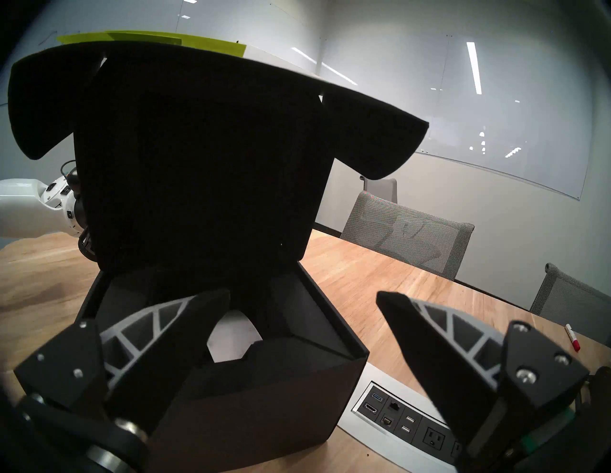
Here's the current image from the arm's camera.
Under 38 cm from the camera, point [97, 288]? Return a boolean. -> true
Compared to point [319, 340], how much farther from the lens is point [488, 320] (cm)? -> 31.2 cm
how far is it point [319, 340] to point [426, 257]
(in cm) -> 73.7 cm
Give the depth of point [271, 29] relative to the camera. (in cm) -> 205.8 cm
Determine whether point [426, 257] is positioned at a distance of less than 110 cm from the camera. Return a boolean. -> true
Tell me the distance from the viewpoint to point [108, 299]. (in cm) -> 16.3 cm
